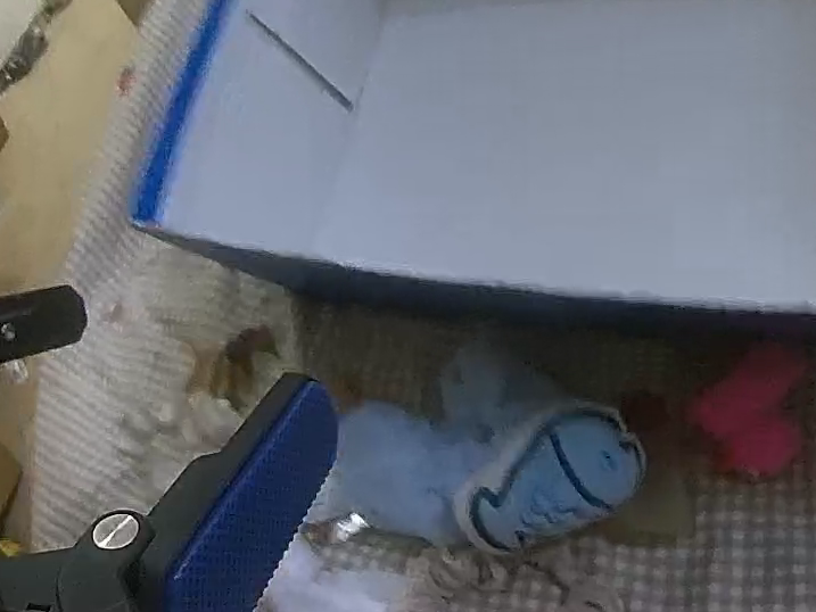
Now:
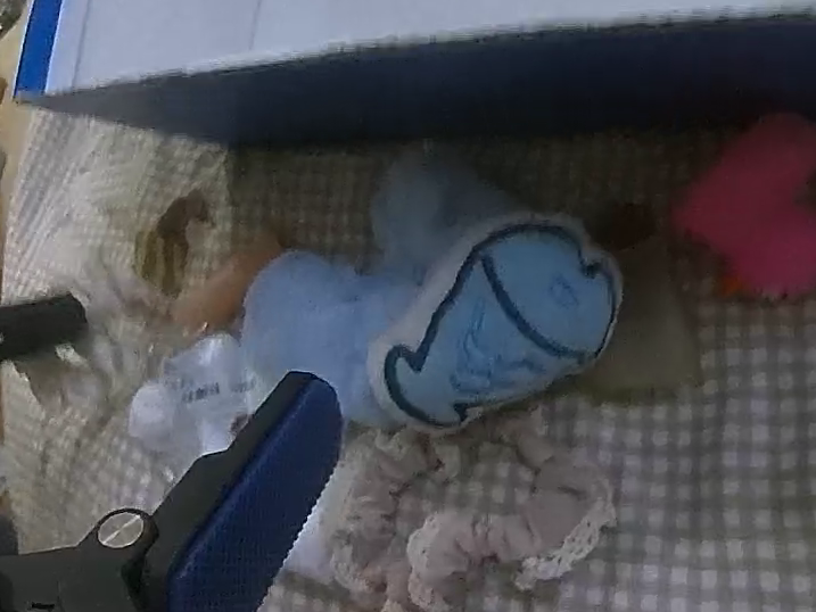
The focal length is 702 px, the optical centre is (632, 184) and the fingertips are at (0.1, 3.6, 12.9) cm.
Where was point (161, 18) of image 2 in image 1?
[253, 174]
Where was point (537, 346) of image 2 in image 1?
[583, 498]
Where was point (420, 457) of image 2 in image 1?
[474, 571]
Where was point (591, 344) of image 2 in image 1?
[619, 499]
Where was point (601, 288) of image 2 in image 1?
[632, 460]
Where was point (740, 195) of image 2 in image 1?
[735, 403]
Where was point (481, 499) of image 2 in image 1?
[518, 607]
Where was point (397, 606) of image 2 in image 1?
out of view
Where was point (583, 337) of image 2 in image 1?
[615, 493]
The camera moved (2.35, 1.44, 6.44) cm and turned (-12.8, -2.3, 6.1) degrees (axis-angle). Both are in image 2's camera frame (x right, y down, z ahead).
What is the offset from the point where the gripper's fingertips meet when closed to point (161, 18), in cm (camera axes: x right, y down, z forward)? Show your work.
Match in image 1: (253, 174)
Lens distortion: too large to triangulate
Estimated depth ≈ 23.4 cm
Right of the camera ≈ -19.3 cm
Down from the camera ≈ -6.8 cm
Offset = (right, down, depth) - fingertips = (-19.3, -6.8, 23.4) - (0.1, 3.6, 12.9) = (-19.4, -10.4, 10.5) cm
If I closed now, would that point be between the fingertips? no
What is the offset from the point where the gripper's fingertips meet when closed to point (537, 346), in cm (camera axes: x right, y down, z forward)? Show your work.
Match in image 1: (583, 498)
Lens distortion: significant, but it mostly cancels in the depth
With the camera's turn undone = (583, 498) rotated by (12.8, 2.3, -6.1) degrees = (637, 326)
Disparity in x = 637 - 537 = 100 px
Pixels from centre = 637 - 632 = 5 px
Depth = (focal length × move right - pixels from centre × move ahead) / disparity = (702 × 2.35 - 5 × 6.44) / 100 = (1649.7 - 32.2) / 100 = 1617.5 / 100 = 16.2 cm
Right of the camera = (x - centre x) × depth / focal length = (537 - 632) × 16.2 / 702 = -2.2 cm
Down from the camera = (y - centre y) × depth / focal length = (346 - 184) × 16.2 / 702 = 3.7 cm
Offset = (right, down, depth) - fingertips = (-2.2, 3.7, 16.2) - (0.1, 3.6, 12.9) = (-2.3, 0.1, 3.3) cm
If I closed now, would that point be between the fingertips? no
